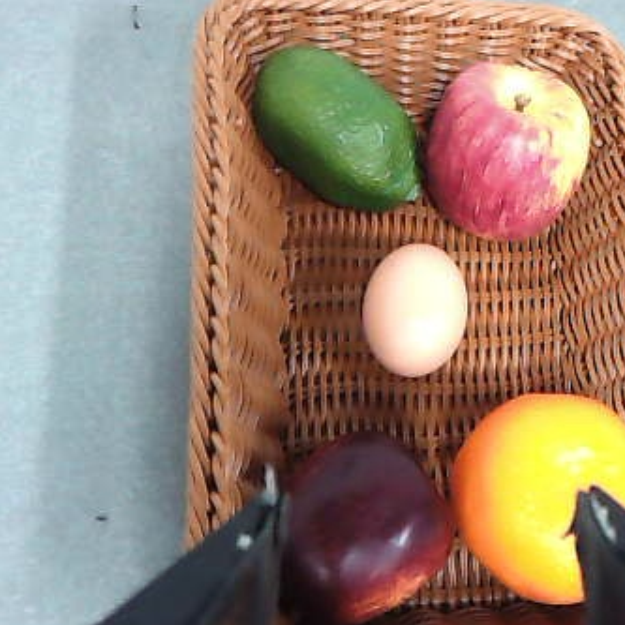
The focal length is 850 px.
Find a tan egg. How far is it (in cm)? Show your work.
Pixel: (415, 306)
Edge pixels: (415, 244), (415, 376)
Size in the image = 376 - 244 = 132 px
Physical size ≈ 5.7 cm
Depth = focal length · physical size / size in the image = 850 · 5.7 / 132 = 36.7 cm
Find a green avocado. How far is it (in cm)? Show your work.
Pixel: (336, 126)
Edge pixels: (260, 68), (418, 195)
Size in the image = √((418 - 260)² + (195 - 68)²) = 203 px
Physical size ≈ 8.7 cm
Depth = focal length · physical size / size in the image = 850 · 8.7 / 203 = 36.4 cm
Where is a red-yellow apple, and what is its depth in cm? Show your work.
Pixel: (507, 149)
Edge pixels: (478, 235), (534, 68)
Size in the image = √((534 - 478)² + (235 - 68)²) = 176 px
Physical size ≈ 7.7 cm
Depth = focal length · physical size / size in the image = 850 · 7.7 / 176 = 37.2 cm
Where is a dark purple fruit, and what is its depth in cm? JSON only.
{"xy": [363, 524], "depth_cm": 28.2}
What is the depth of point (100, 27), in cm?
42.9
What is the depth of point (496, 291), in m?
0.399
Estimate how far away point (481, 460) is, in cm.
31.1
